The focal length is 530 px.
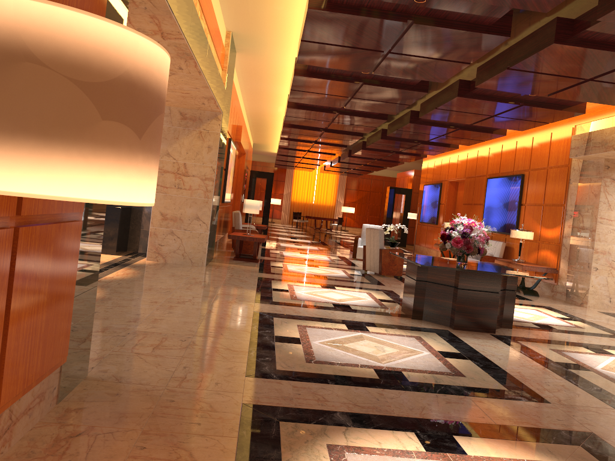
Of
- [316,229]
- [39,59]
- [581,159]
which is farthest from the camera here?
[316,229]

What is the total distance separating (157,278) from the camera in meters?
7.56

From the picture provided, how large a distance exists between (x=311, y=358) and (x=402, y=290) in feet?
16.5

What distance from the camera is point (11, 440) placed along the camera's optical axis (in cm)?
245

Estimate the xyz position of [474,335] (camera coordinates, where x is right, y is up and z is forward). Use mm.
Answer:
(1924, -1456, 6145)

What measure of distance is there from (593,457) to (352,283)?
21.1ft

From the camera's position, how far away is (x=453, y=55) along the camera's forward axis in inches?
254

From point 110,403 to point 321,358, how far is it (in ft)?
6.22

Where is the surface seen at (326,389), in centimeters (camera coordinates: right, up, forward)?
(13, -127, 373)

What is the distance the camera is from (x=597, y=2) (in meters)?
6.55

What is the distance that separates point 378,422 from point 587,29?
14.8 ft

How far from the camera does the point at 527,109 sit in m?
8.87

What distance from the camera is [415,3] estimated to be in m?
5.27

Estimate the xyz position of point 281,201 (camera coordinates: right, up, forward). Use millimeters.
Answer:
(-1659, 460, 33800)

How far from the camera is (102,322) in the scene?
4866mm

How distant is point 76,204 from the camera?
2.82 metres

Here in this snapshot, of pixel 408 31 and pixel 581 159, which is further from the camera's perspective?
pixel 581 159

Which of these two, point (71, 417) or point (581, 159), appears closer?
point (71, 417)

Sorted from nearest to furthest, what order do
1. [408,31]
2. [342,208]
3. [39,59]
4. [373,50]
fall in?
[39,59] → [408,31] → [373,50] → [342,208]

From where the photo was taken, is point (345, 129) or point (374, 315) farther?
point (345, 129)

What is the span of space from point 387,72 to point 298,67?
1519 millimetres

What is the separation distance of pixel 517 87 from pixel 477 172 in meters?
7.96

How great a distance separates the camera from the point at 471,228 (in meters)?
6.78
